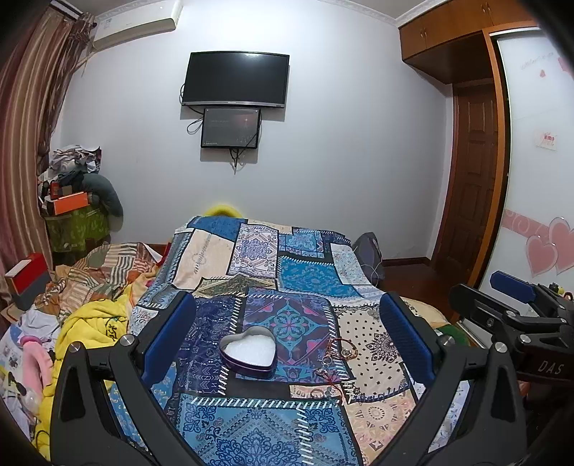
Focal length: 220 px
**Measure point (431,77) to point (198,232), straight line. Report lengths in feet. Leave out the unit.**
8.1

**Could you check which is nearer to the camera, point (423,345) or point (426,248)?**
point (423,345)

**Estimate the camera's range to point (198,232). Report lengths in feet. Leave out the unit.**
2.6

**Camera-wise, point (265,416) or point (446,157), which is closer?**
point (265,416)

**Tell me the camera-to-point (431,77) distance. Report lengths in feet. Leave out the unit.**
4.8

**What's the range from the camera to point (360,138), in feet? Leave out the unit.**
5.2

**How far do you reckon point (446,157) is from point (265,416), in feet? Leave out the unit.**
8.1

